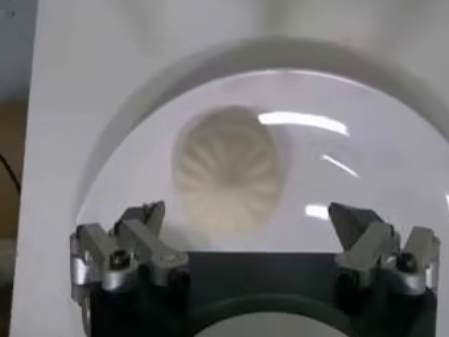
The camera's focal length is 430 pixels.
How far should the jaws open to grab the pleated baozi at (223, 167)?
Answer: approximately 7.6 cm
